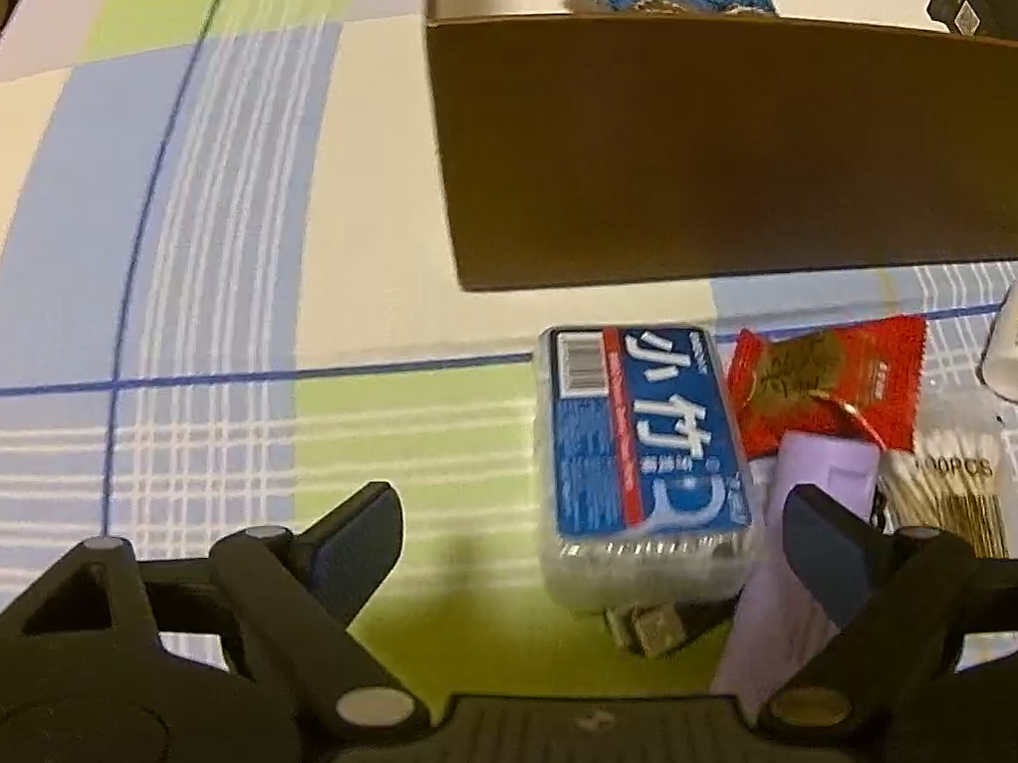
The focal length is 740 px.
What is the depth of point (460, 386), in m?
0.242
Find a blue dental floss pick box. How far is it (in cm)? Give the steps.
Location: (639, 447)
Opposite edges: (542, 469), (746, 463)
Apparent size = √((746 − 542)² + (469 − 463)²) = 204 px
Real size ≈ 5.4 cm
Depth = focal length × real size ÷ apparent size = 740 × 5.4 ÷ 204 = 19.6 cm
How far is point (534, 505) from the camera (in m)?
0.226
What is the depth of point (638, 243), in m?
0.240
